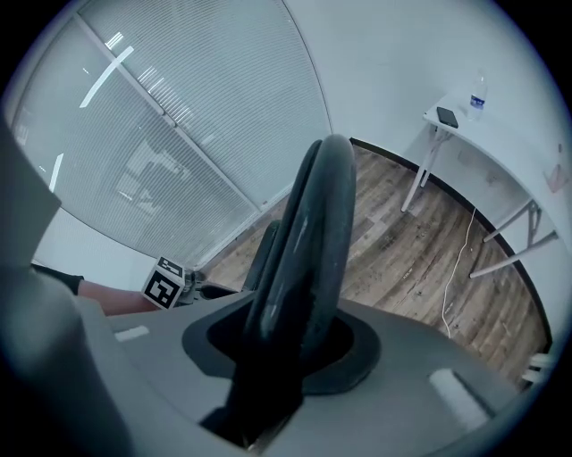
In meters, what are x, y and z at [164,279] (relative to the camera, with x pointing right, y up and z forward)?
(-0.198, -0.091, 0.172)

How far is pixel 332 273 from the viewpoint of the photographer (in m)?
0.062

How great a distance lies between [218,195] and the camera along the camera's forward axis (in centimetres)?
109.5

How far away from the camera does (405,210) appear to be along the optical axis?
842 mm

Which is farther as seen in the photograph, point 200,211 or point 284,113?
point 200,211

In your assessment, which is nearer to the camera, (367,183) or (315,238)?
(315,238)

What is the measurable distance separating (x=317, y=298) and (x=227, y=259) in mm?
1484

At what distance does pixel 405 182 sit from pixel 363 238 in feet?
2.290

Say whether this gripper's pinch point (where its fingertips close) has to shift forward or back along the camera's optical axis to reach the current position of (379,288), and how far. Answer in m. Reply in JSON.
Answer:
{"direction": "forward", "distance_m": 0.637}

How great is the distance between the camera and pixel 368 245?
89.6 centimetres

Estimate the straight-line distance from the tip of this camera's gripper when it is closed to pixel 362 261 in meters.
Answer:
0.980

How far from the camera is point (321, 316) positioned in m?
0.061

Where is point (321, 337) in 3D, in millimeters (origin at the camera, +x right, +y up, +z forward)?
(22, -63, 61)

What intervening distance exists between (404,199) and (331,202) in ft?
4.289

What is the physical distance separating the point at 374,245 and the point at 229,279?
4.328 feet

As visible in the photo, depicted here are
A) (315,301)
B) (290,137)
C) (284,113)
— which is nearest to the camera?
(315,301)

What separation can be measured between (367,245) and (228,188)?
47.98 inches

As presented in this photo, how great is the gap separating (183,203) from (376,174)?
176.5 cm

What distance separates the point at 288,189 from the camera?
1.413 m

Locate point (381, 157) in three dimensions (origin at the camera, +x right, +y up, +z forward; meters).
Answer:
(1.049, 0.729, 1.160)

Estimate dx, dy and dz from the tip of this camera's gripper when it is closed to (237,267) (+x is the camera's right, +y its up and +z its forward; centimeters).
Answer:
(-44.7, -36.3, 116.1)

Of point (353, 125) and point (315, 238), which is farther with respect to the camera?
point (353, 125)

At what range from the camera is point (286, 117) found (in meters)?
0.918

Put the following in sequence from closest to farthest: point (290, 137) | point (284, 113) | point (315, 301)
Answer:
point (315, 301) < point (284, 113) < point (290, 137)

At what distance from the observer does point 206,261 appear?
4.796 ft

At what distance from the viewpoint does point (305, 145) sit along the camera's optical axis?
46.21 inches

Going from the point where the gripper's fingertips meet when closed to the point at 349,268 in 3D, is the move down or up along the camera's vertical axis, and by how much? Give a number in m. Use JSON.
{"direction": "down", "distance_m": 0.257}
